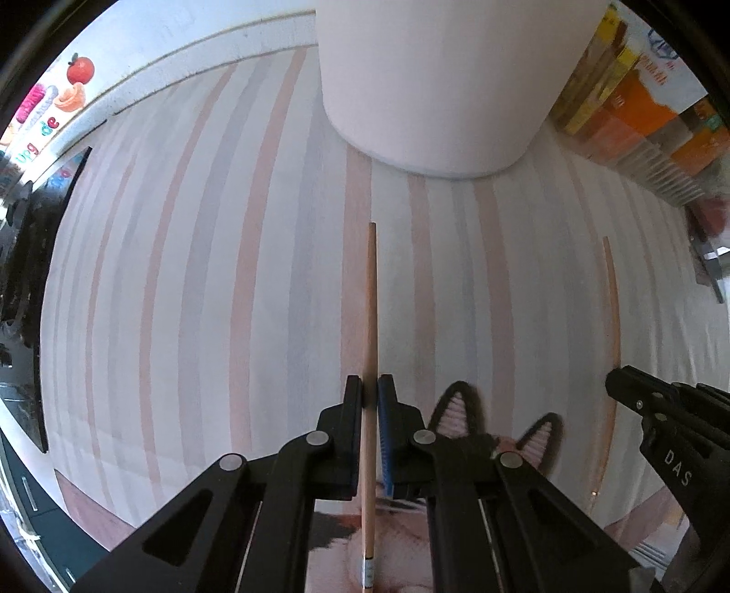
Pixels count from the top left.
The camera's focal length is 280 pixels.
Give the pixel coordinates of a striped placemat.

(205,274)

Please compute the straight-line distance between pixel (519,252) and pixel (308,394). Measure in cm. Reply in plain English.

Straight-line distance, pixel (519,252) to pixel (308,394): 16.6 cm.

